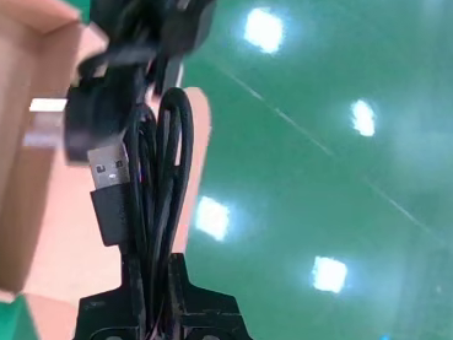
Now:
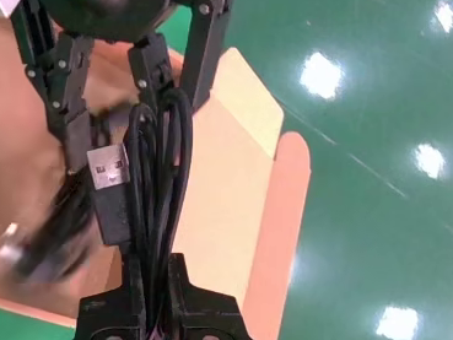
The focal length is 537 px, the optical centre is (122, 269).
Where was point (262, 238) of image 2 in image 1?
hidden
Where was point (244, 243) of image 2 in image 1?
hidden
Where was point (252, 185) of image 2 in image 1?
hidden
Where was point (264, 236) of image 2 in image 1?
hidden
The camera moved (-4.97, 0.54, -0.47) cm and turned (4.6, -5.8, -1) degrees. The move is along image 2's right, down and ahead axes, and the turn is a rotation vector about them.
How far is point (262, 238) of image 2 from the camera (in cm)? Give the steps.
Match in image 1: hidden, so can't triangulate
Depth ≈ 56.5 cm
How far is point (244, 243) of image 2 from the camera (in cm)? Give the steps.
Match in image 1: hidden, so can't triangulate
Depth ≈ 54.8 cm
